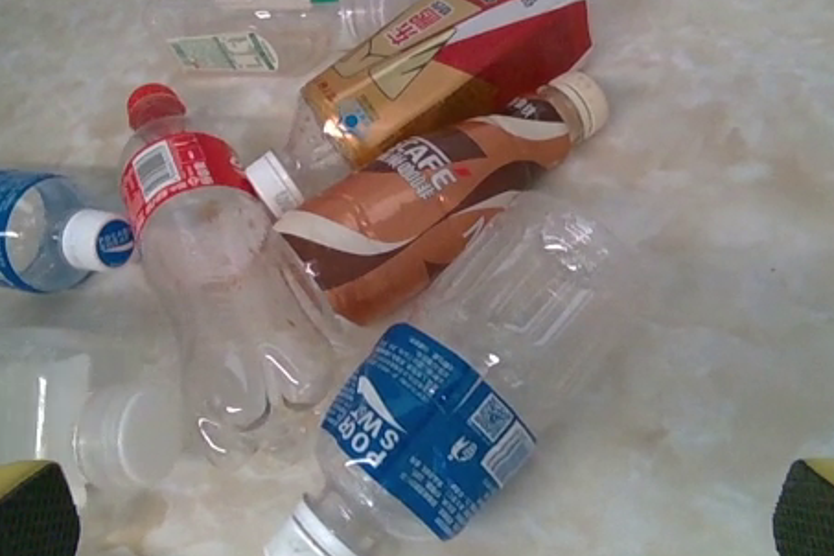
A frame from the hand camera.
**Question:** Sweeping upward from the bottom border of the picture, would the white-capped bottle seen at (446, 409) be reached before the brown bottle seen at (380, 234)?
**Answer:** yes

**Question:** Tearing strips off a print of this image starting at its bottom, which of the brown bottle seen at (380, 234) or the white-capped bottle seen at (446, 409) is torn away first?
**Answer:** the white-capped bottle

